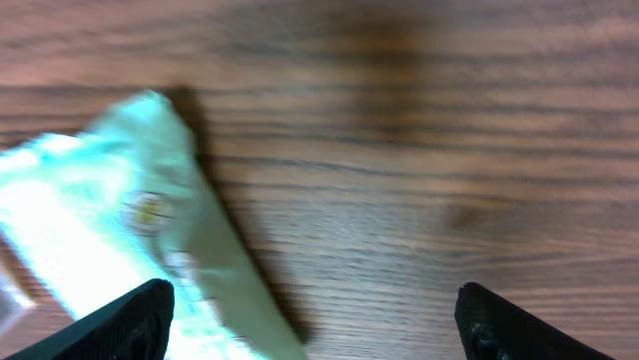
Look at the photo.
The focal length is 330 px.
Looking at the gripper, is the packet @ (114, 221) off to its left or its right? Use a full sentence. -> In the photo, the packet @ (114, 221) is found to the left of the gripper.
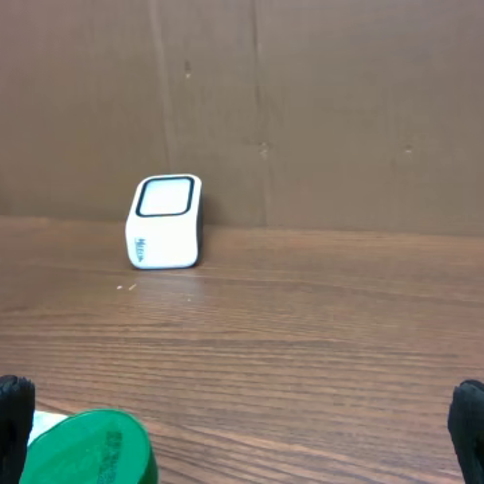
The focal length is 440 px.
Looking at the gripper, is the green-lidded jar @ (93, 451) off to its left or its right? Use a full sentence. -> In the photo, the green-lidded jar @ (93, 451) is found to the left of the gripper.
